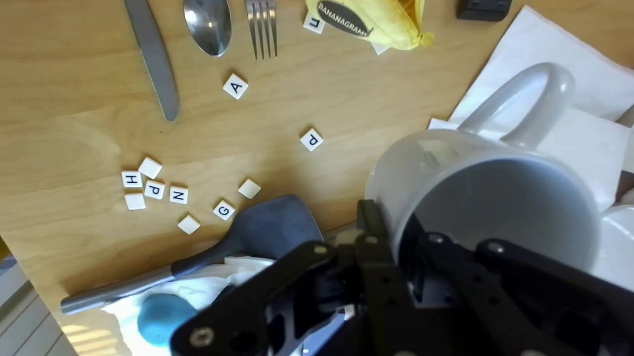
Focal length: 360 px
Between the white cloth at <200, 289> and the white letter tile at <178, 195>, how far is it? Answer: 12.1 cm
